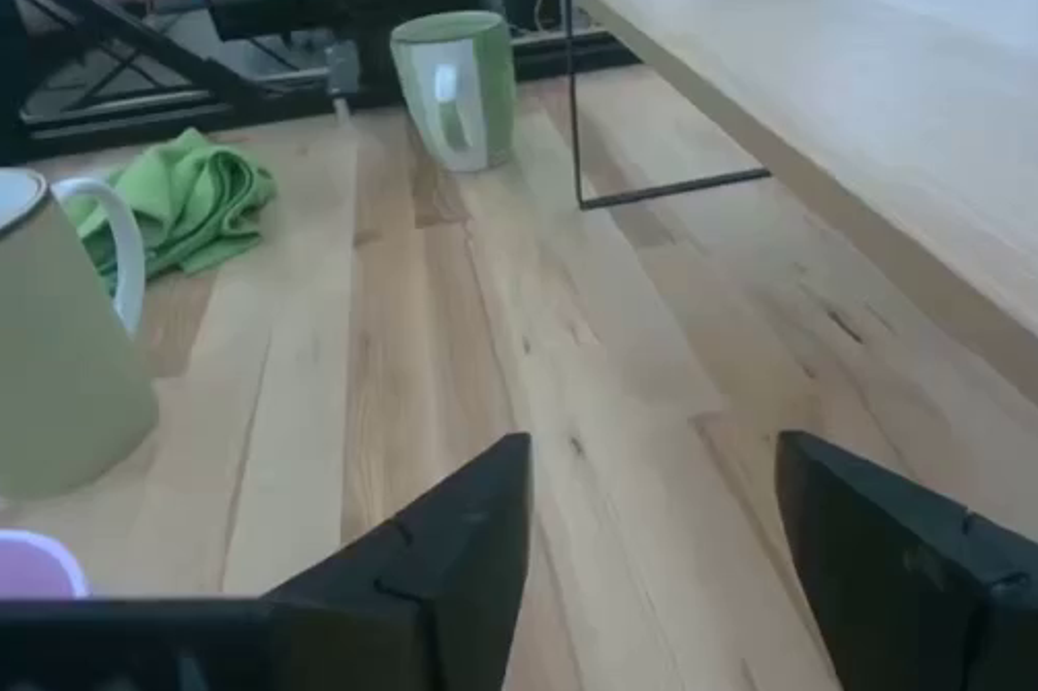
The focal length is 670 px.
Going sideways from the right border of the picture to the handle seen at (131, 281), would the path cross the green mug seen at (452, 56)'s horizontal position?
yes
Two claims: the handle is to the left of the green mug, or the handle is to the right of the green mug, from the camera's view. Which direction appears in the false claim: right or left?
right
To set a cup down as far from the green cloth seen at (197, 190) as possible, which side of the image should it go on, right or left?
right
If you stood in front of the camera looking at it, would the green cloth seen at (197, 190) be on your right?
yes
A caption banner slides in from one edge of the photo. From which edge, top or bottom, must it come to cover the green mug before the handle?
top
